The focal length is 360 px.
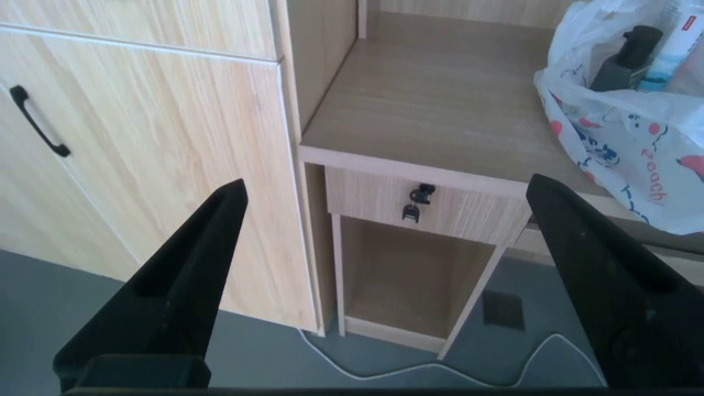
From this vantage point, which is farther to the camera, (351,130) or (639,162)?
(351,130)

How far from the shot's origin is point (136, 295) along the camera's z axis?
8.1 centimetres

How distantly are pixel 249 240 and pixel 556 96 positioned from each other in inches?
21.60

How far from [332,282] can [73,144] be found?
57.2 centimetres

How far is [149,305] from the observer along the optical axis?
7.9 centimetres

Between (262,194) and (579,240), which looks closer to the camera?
(579,240)

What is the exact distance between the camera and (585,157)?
1.467ft

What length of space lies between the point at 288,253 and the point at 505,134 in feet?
1.384

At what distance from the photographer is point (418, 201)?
50.2 centimetres

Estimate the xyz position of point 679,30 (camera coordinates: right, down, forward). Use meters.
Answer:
(0.394, -0.208, 0.439)

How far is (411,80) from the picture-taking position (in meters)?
0.587

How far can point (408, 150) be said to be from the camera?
1.582ft

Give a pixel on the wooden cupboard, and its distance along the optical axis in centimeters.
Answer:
(143, 143), 54.8 centimeters

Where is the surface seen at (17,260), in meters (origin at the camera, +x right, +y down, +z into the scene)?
(-0.969, 0.167, 1.051)

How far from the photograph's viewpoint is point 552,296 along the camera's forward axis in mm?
1080

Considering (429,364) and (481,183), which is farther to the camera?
(429,364)

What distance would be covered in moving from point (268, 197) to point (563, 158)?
0.425m

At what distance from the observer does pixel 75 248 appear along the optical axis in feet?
2.962
